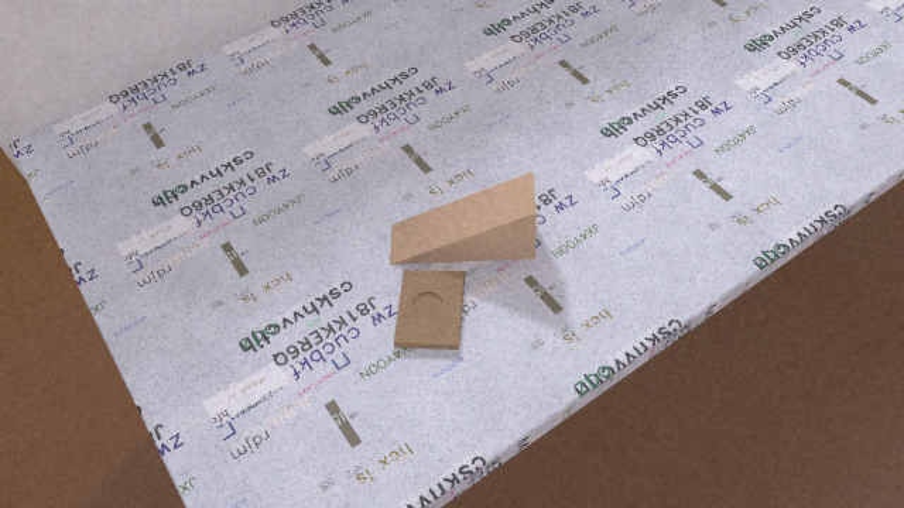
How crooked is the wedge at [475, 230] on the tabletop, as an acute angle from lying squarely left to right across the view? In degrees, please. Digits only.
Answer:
0
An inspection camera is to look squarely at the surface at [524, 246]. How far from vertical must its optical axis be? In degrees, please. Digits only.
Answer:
90
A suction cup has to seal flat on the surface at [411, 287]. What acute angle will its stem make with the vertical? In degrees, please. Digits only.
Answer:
1
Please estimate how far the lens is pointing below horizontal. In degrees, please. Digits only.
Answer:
54
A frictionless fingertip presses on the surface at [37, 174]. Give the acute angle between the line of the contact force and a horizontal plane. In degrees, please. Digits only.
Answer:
90
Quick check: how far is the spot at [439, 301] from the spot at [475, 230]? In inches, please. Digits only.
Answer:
3.1
